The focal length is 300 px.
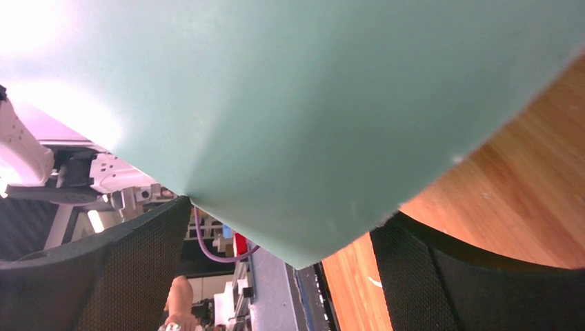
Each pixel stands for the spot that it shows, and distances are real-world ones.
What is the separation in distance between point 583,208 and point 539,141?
0.035m

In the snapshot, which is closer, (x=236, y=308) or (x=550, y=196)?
(x=550, y=196)

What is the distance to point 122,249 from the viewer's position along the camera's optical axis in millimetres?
89

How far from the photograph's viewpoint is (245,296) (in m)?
0.860

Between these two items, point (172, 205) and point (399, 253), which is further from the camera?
point (172, 205)

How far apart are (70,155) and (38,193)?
0.258 ft

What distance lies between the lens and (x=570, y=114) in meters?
0.134

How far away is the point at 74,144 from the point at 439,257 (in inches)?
24.71

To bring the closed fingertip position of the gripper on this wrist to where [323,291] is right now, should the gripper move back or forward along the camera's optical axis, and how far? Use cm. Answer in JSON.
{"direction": "forward", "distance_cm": 25.5}

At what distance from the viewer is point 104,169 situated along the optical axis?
0.521 m

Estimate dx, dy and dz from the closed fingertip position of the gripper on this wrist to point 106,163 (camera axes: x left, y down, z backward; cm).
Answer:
(32.1, -2.1, -37.7)

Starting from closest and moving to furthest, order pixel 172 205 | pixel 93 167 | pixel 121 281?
1. pixel 121 281
2. pixel 172 205
3. pixel 93 167

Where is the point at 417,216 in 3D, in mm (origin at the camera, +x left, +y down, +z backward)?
(-98, 40, -227)

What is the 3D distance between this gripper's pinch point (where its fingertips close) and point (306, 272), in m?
0.337

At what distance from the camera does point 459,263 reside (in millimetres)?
68

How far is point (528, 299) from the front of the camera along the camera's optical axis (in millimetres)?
50

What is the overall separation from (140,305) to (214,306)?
1.205 meters

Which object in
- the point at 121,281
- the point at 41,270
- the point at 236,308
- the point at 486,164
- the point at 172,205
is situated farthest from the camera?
the point at 236,308

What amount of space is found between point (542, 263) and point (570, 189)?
3.9 centimetres

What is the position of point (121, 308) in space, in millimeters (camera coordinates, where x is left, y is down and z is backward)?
(51, 44, -89)

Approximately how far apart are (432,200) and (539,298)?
0.174m

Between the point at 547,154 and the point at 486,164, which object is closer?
the point at 547,154

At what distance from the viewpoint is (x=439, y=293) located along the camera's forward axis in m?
0.077

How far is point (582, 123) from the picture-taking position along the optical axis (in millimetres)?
130

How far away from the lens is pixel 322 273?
41.7 centimetres

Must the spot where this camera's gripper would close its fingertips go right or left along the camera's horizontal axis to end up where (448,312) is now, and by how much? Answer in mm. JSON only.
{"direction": "right", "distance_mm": 45}

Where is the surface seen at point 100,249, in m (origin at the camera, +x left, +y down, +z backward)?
(0.052, 0.023, -0.080)
